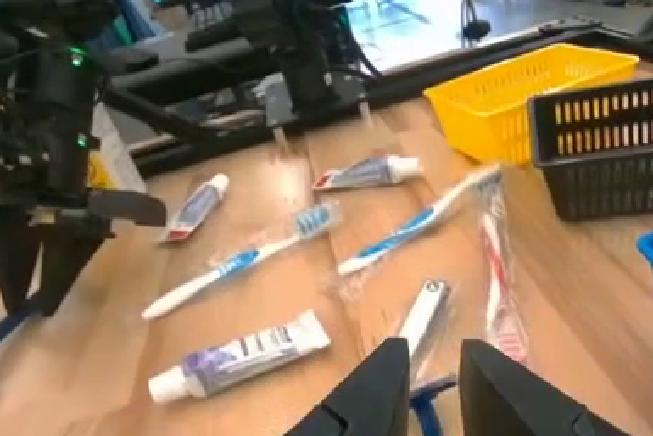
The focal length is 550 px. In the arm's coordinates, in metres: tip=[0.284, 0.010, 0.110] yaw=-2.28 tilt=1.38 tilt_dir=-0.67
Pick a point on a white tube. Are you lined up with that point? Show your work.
White tube: pixel (212, 368)
Spot straight below the gripper: below the picture
Offset right in the picture ≈ -0.136 m
Offset up in the picture ≈ 0.143 m
Picture right, in the arm's axes = (cos(yaw), sin(yaw)) = (cos(-2.28), sin(-2.28)) = (-0.651, -0.759)
Picture up, in the arm's axes = (-sin(yaw), cos(yaw)) = (0.759, -0.651)
Move = offset right × picture right + offset up × picture up = -0.136 × (-0.651, -0.759) + 0.143 × (0.759, -0.651) = (0.197, 0.010) m
New position = tip + move = (0.284, 0.010) + (0.197, 0.010) = (0.481, 0.020) m
Length of the move = √(0.197² + 0.010²) = 0.197 m
Lined up (within 0.02 m)? 0.197 ≥ 0.02, so no
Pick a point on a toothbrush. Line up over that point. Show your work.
Toothbrush: pixel (314, 219)
Spot straight below the gripper: below the picture
Offset right in the picture ≈ -0.097 m
Offset up in the picture ≈ 0.305 m
Picture right, in the arm's axes = (cos(yaw), sin(yaw)) = (cos(-2.28), sin(-2.28)) = (-0.651, -0.759)
Picture up, in the arm's axes = (-sin(yaw), cos(yaw)) = (0.759, -0.651)
Move = offset right × picture right + offset up × picture up = -0.097 × (-0.651, -0.759) + 0.305 × (0.759, -0.651) = (0.295, -0.125) m
New position = tip + move = (0.284, 0.010) + (0.295, -0.125) = (0.579, -0.115) m
Length of the move = √(0.295² + (-0.125)²) = 0.320 m
Lined up to begin with (within 0.02 m)? 0.320 ≥ 0.02, so no
